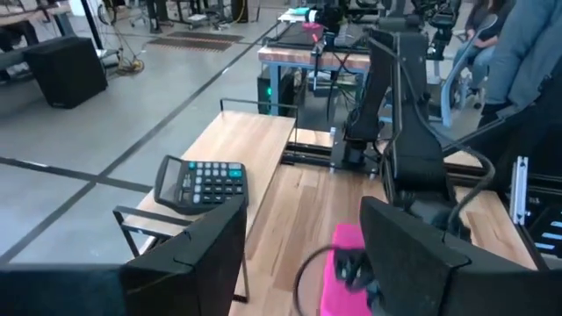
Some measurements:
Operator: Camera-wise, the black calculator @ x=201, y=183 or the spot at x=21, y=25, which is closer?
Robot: The black calculator @ x=201, y=183, I think.
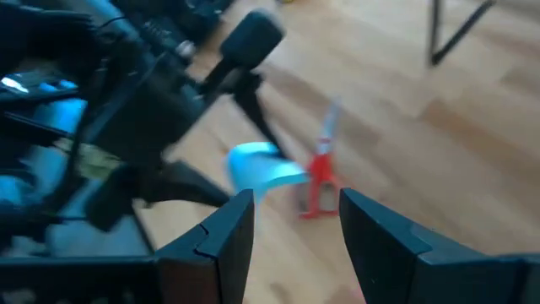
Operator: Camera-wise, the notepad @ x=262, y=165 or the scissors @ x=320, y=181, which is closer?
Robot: The notepad, I think.
